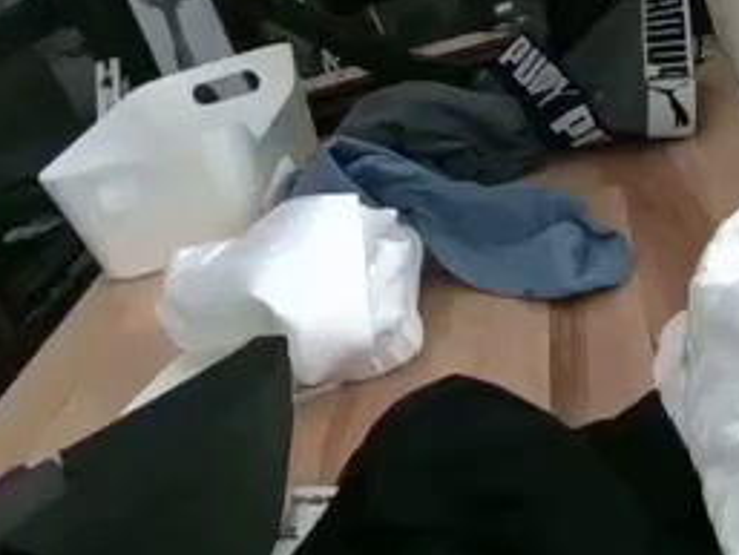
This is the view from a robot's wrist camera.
* **viewer distance to the lettered waistband @ 567,79:** 575 mm
* **range offset the spot at 125,369 behind the black garment @ 507,550:** 251 mm
* **closest between the spot at 475,329 and the spot at 142,332:** the spot at 475,329
* **the spot at 116,340 camera range:** 566 mm
* **range to the spot at 634,125:** 533 mm
